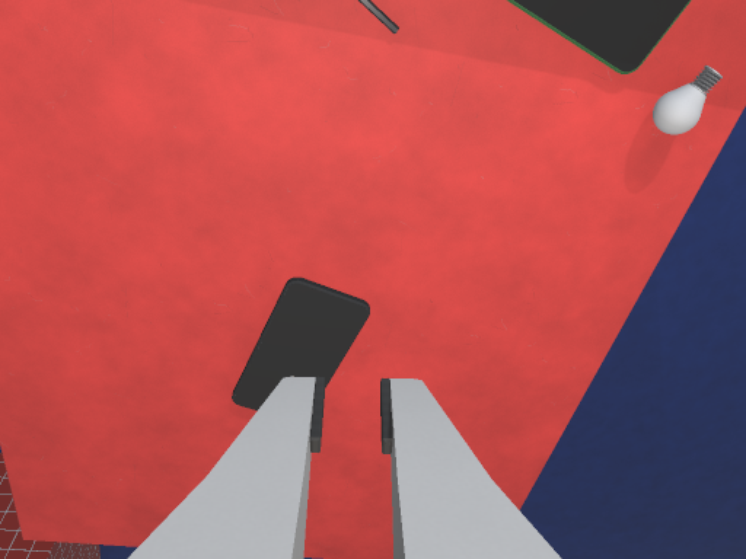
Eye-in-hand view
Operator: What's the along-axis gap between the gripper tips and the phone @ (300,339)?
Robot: About 0.290 m along the axis.
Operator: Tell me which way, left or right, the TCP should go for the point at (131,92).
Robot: Left!
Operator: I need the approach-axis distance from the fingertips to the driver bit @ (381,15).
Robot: Around 0.298 m to go.
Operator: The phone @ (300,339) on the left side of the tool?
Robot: Yes.
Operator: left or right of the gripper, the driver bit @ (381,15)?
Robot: Should be right.
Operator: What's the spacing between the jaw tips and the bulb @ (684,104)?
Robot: Looks like 0.352 m.
